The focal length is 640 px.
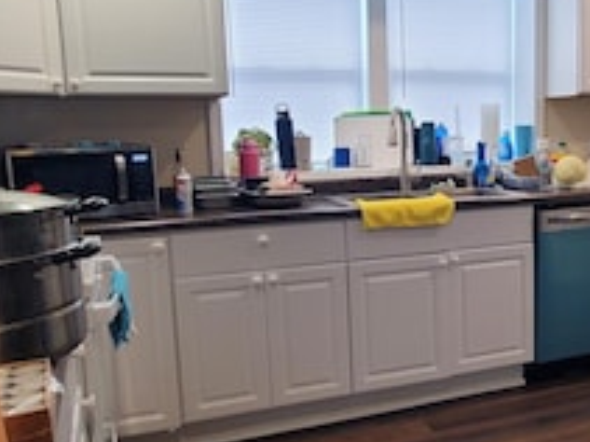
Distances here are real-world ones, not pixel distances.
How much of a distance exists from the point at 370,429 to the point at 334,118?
156 centimetres

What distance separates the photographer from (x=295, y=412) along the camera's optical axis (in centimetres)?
284

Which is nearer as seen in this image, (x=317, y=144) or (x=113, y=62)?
(x=113, y=62)

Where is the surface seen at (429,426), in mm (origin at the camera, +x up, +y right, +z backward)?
(-875, 606, -2736)

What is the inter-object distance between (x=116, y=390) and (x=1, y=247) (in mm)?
1582

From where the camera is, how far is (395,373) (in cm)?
283

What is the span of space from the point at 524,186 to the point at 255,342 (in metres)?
1.56

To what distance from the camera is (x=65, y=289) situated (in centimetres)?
126

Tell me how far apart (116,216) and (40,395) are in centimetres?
178

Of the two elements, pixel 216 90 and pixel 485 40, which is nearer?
pixel 216 90

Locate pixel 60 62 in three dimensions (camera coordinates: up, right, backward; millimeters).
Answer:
(620, -848, -2729)

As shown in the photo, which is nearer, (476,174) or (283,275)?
(283,275)

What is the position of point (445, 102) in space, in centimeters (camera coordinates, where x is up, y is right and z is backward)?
(69, 90, -357)

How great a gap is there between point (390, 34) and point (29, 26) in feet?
5.55

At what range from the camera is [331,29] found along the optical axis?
338 centimetres

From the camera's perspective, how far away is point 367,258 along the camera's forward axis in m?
2.75

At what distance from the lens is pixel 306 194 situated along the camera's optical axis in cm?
309

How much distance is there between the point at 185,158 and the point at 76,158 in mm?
555

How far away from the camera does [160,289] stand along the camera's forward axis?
8.61 feet

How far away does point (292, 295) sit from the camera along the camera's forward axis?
272cm

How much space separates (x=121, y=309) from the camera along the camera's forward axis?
193 centimetres
